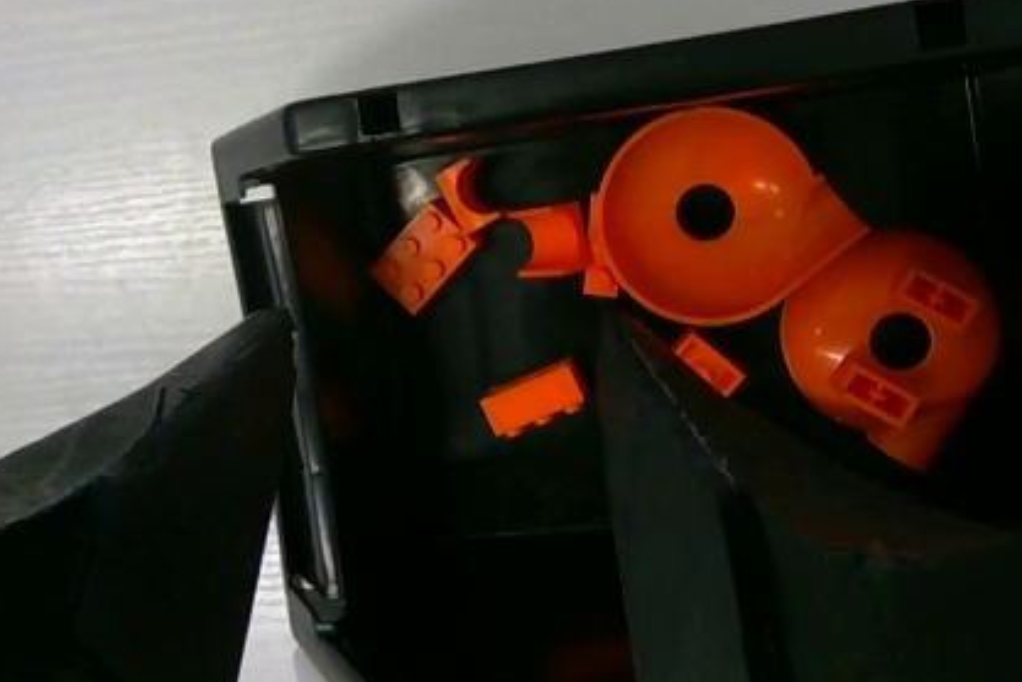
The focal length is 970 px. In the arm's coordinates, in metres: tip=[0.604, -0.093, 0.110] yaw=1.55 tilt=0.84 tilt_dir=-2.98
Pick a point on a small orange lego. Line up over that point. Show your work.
Small orange lego: at (459, 177)
Going straight down, the gripper lands at: (527, 274)
Error right in the picture: about -0.014 m
Error up in the picture: about 0.023 m
Picture right, in the arm's axes = (cos(yaw), sin(yaw)) = (cos(1.55), sin(1.55)) = (0.021, 1.000)
Picture up, in the arm's axes = (-sin(yaw), cos(yaw)) = (-1.000, 0.021)
Move = error right * picture right + error up * picture up = -0.014 * (0.021, 1.000) + 0.023 * (-1.000, 0.021) = (-0.023, -0.014) m
Goal = tip + move = (0.604, -0.093) + (-0.023, -0.014) = (0.581, -0.107) m
Distance to move = sqrt((-0.023)^2 + (-0.014)^2) = 0.027 m
Already lined up (within 0.02 m)? 0.027 >= 0.02, so no
